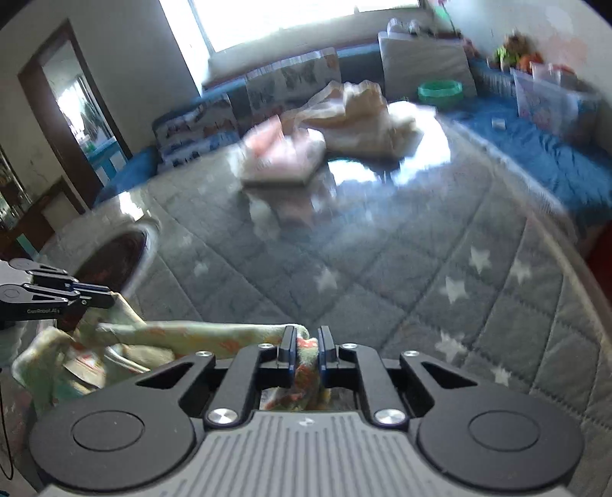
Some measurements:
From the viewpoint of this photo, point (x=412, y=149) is 346 millimetres away.
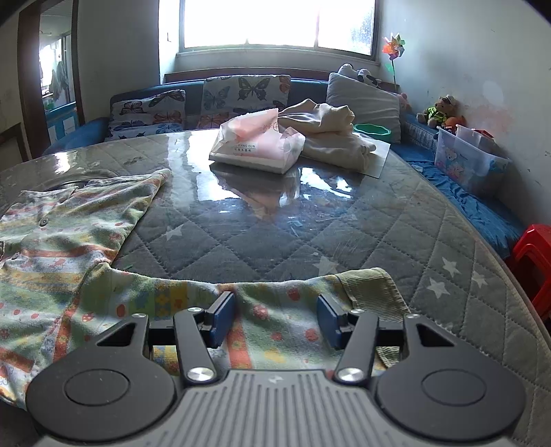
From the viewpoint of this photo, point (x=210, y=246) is 218 millimetres away.
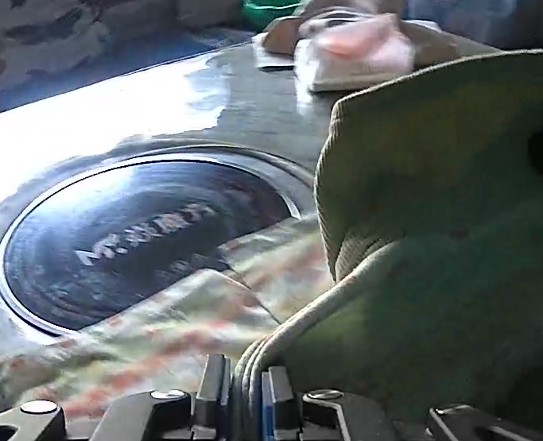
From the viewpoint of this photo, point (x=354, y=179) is 191 millimetres away.
